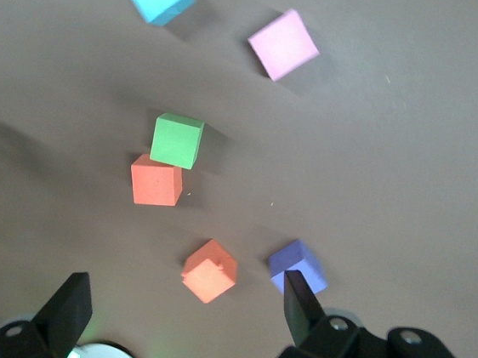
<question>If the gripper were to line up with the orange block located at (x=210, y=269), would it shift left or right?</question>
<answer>right</answer>
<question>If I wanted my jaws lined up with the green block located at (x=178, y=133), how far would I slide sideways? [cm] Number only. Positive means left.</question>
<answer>2.8</answer>
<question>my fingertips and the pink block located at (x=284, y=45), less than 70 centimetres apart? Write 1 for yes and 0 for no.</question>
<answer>1</answer>
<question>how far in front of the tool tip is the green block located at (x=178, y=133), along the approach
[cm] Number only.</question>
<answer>28.4</answer>
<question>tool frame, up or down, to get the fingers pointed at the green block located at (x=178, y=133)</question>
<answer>up</answer>
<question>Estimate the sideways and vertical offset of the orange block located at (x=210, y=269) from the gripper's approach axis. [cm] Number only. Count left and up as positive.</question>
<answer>[-1.5, -14.9]</answer>
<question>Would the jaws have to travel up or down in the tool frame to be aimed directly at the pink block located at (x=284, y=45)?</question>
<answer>up</answer>
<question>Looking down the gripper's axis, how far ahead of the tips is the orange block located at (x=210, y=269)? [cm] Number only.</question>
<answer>31.5</answer>
